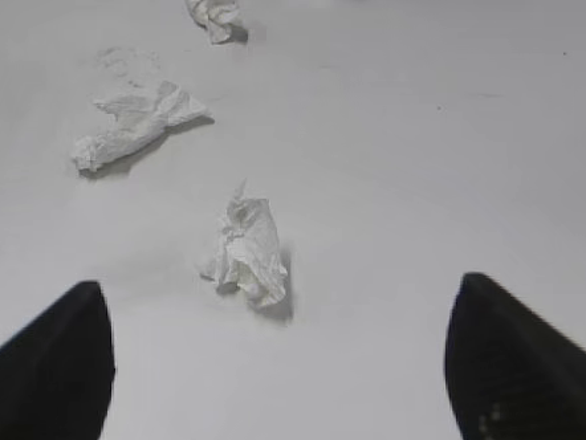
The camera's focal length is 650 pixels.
approach-axis distance from the jaw tips to the white tissue wad seen at (145, 114) (inches) = 11.9
hand lateral shift for the white tissue wad seen at (145, 114) (inches; positive means right) = -3.3
